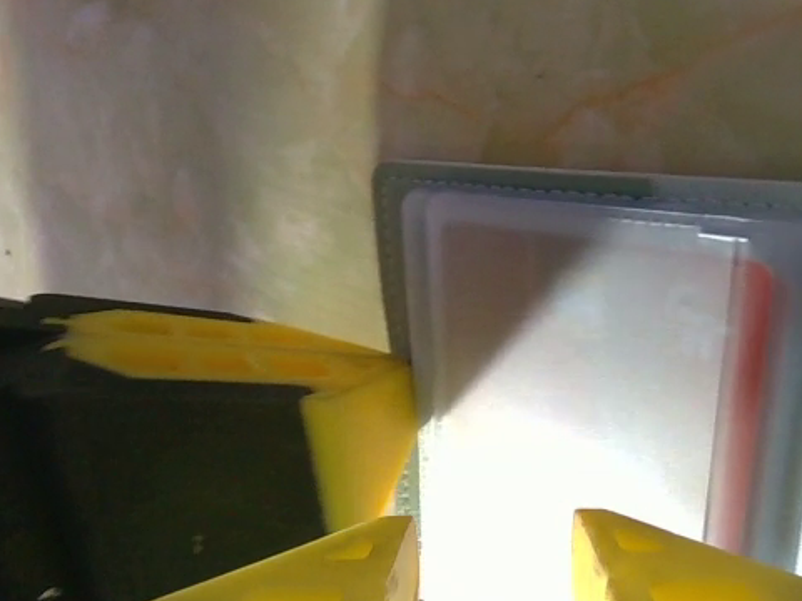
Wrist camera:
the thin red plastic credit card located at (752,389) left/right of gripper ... right
